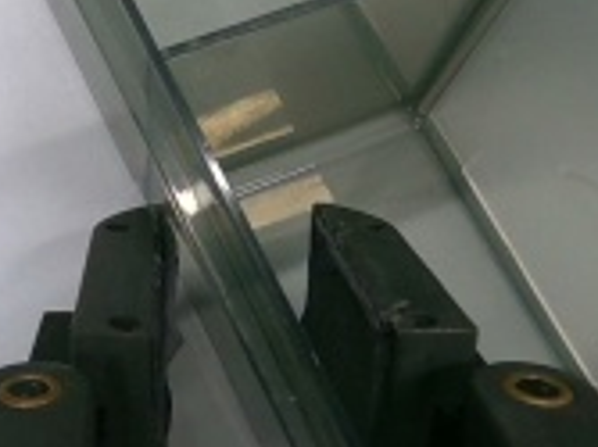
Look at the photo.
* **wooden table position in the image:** not in this picture
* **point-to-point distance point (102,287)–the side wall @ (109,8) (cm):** 3.0
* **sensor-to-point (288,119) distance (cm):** 11.0
